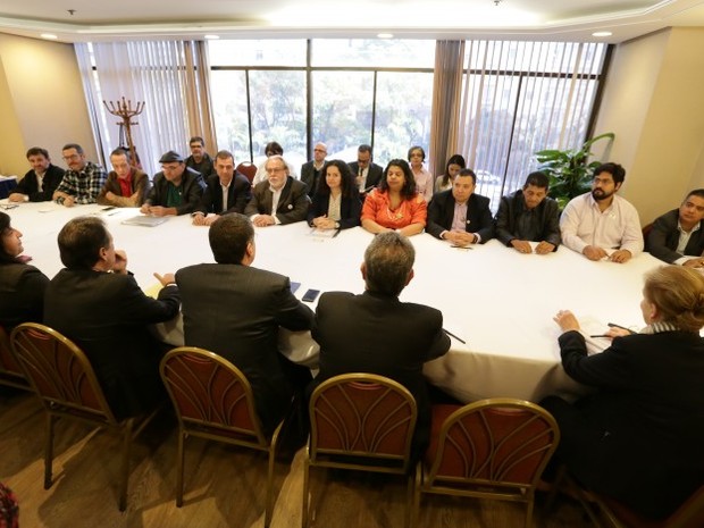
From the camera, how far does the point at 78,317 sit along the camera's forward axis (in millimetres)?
1407

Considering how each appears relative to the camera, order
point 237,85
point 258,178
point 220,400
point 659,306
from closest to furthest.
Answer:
point 659,306 → point 220,400 → point 258,178 → point 237,85

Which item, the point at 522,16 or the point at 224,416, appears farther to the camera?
the point at 522,16

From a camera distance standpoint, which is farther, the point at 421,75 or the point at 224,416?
the point at 421,75

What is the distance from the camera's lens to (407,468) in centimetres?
138

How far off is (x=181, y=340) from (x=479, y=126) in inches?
190

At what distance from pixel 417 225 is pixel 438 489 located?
1795mm

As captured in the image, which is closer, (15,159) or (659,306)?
(659,306)

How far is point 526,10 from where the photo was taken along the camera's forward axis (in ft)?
12.2

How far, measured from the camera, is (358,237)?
2602mm

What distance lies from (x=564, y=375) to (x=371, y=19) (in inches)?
167

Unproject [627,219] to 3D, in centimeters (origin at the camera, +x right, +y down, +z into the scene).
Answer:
(195, -31, 259)

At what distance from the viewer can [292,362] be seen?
5.48 feet

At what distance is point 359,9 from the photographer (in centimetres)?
393

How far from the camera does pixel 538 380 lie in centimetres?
143

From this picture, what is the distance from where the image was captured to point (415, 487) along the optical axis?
134cm

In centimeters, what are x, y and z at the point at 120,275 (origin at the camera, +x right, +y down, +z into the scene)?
(-90, 4, 142)

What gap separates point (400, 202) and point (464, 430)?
197 centimetres

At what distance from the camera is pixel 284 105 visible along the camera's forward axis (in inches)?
221

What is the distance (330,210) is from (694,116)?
12.3 ft

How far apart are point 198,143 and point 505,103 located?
160 inches

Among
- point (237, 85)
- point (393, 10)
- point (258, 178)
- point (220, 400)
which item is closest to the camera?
point (220, 400)

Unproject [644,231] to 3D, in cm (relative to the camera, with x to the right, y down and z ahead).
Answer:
(247, -28, 310)
